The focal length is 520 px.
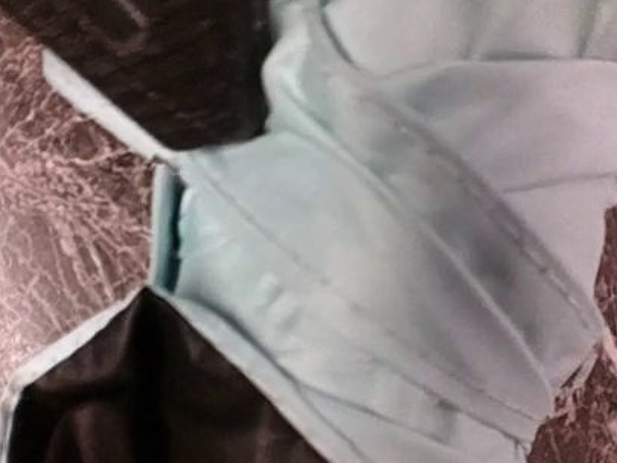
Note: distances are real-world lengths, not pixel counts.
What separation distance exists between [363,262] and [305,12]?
0.026 metres

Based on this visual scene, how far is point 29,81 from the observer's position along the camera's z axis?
0.096 m

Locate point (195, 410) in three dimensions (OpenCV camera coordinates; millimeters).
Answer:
(-11, 18, 49)

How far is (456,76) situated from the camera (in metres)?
0.045

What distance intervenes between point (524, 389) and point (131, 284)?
7.7cm

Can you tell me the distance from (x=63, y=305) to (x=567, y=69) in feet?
0.316

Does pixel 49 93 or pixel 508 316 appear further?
pixel 49 93

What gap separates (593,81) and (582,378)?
0.308 feet

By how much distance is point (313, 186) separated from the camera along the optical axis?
0.162ft

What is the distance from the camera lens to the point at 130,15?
0.049m

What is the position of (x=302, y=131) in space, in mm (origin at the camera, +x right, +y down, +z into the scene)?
(-1, -10, 50)

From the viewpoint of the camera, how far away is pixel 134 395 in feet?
0.169

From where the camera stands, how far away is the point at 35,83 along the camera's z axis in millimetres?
96

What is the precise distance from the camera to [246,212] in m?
0.054

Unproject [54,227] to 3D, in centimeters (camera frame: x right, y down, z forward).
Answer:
(-5.1, -0.1, 9.7)

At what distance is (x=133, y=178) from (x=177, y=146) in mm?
42

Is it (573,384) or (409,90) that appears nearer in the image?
(409,90)

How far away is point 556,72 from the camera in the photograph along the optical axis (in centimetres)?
4.5

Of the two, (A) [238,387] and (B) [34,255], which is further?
(B) [34,255]

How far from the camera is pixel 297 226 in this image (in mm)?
50

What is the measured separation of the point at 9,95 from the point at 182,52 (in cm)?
6.9
